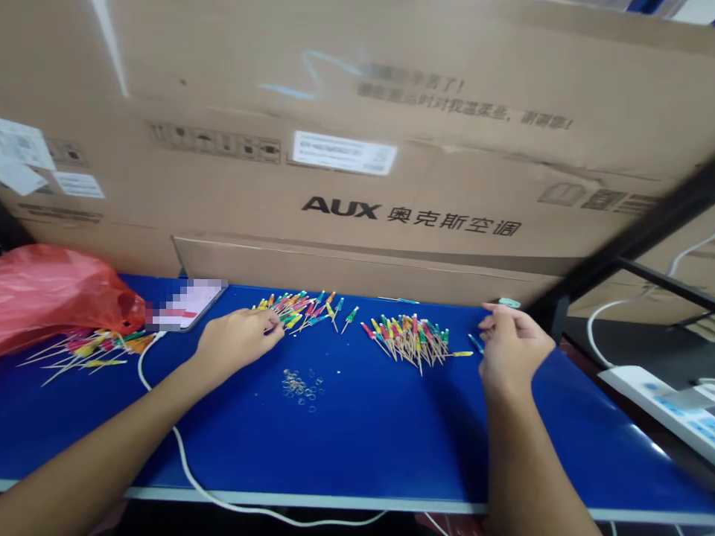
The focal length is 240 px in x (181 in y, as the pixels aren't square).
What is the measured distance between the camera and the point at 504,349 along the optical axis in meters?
0.319

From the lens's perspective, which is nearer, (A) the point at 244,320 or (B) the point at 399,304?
(A) the point at 244,320

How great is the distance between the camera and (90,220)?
373mm

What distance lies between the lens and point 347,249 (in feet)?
1.622

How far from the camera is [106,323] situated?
329mm

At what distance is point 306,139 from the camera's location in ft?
1.038

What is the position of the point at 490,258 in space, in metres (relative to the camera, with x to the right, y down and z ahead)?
(0.268, -0.028, 0.521)

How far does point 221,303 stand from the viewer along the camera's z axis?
1.536 feet

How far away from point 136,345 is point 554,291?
84.6cm

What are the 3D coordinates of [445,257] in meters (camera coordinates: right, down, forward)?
(0.178, -0.031, 0.515)

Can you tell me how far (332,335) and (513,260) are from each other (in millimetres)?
415

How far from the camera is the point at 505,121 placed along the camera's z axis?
1.109 feet

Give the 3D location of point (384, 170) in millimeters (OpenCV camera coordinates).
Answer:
(40, -195, 358)

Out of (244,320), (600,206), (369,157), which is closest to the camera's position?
(244,320)

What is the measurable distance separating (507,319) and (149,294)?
66.6cm

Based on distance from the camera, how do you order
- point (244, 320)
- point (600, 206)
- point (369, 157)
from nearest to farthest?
point (244, 320) < point (369, 157) < point (600, 206)

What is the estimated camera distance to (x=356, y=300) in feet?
1.822

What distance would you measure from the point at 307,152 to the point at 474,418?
54.7cm

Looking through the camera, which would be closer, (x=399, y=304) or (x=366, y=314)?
(x=366, y=314)

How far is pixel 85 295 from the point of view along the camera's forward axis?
0.370m

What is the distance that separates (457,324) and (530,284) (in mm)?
204

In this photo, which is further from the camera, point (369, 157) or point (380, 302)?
point (380, 302)

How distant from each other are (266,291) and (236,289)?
0.212 ft
